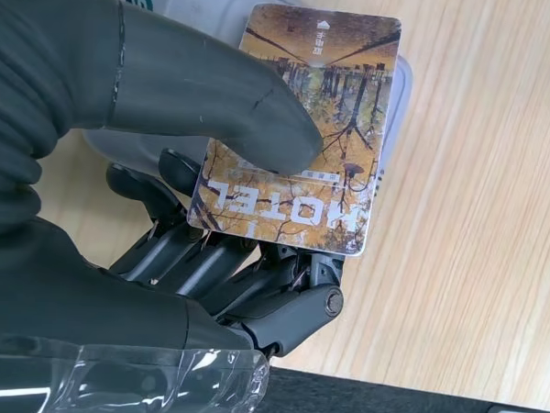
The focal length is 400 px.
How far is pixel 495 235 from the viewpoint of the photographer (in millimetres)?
240

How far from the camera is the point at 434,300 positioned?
0.771ft

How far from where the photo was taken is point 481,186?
23.2 cm

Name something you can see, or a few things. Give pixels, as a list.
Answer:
- card (345, 127)

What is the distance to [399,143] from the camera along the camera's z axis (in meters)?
0.215

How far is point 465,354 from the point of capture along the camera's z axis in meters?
0.247

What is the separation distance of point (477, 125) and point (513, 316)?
0.437ft

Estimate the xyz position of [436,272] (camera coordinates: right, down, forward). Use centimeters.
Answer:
(9.9, 4.0, 23.3)

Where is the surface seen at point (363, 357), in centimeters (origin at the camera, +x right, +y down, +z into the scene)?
(5.2, 8.9, 22.6)

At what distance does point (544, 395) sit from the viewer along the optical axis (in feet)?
0.891

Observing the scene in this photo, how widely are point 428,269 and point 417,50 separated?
0.126m

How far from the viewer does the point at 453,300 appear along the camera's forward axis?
0.239 m

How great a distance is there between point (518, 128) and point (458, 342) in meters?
0.141

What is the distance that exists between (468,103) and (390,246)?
0.095 meters

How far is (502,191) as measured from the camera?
0.236 metres
